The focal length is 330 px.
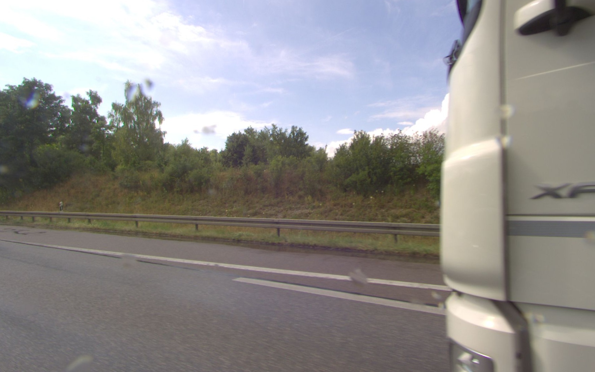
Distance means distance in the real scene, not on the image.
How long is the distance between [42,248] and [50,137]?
29432 millimetres

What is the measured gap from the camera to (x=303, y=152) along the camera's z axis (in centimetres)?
4217

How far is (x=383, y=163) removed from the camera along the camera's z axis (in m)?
17.3

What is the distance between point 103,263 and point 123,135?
5385 centimetres

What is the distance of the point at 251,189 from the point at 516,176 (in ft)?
68.5

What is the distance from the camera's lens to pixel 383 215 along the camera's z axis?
15.6 meters

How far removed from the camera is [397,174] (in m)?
16.9

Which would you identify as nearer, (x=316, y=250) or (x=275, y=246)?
(x=316, y=250)

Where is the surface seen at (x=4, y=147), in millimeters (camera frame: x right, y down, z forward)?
(-28593, -3645, 31730)

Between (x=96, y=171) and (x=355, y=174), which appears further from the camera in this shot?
(x=96, y=171)

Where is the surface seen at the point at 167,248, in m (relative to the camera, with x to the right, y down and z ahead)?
(-3.96, 1.81, 9.90)

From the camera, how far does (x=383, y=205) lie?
16325mm

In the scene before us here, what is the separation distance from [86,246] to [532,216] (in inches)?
462

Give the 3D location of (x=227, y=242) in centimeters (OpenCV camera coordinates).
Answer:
(-251, 193, 1168)

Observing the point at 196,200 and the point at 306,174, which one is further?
the point at 196,200

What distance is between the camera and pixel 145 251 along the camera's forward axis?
30.6 feet

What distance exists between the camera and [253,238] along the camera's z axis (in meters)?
11.4

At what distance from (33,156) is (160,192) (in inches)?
767

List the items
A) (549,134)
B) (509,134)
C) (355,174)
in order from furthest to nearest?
1. (355,174)
2. (549,134)
3. (509,134)

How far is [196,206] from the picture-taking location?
2221 centimetres

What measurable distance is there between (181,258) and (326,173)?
12271mm

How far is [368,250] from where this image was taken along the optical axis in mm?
9047

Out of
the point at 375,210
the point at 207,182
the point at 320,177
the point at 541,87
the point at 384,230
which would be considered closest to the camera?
the point at 541,87
